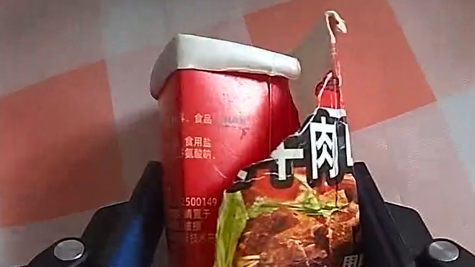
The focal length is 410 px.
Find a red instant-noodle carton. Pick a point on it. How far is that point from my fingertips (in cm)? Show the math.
Where the fingertips would meet: at (262, 185), depth: about 12.9 cm
Red instant-noodle carton: at (261, 209), depth: about 9.1 cm
Forward = object depth - fingertip depth = 9.1 - 12.9 = -3.8 cm
Right of the fingertips: about -0.1 cm
Down from the fingertips: about -0.5 cm
Straight-line distance = sqrt(forward^2 + right^2 + down^2) = sqrt((-3.8)^2 + (-0.1)^2 + (-0.5)^2) = 3.8 cm
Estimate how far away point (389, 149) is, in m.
0.145
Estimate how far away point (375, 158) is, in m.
0.145
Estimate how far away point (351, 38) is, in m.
0.165
